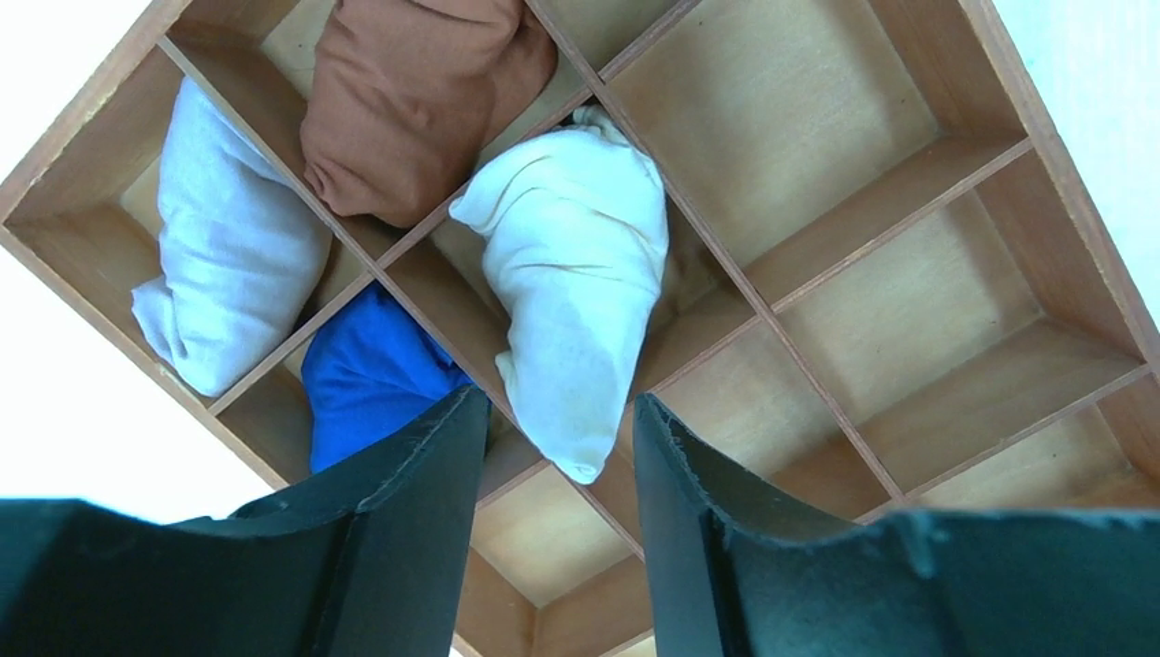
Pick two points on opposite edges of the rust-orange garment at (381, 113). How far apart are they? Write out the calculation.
True size ~ 6.5 cm
Edge pixels: (307, 113), (519, 113)
Size in pixels = 519 - 307 = 212 px
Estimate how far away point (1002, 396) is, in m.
0.204
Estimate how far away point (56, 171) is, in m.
0.173
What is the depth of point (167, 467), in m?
0.266
